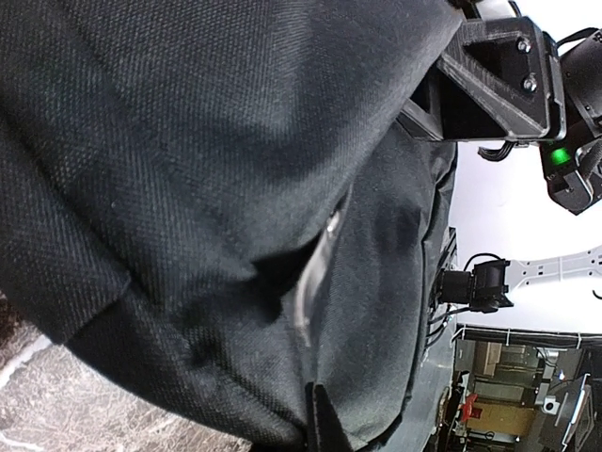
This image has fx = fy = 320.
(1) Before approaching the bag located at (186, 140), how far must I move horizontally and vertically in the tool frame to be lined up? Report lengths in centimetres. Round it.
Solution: 3 centimetres to the left, 7 centimetres up
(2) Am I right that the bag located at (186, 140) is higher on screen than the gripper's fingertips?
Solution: yes
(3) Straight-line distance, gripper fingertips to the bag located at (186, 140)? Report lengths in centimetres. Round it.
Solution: 9 centimetres
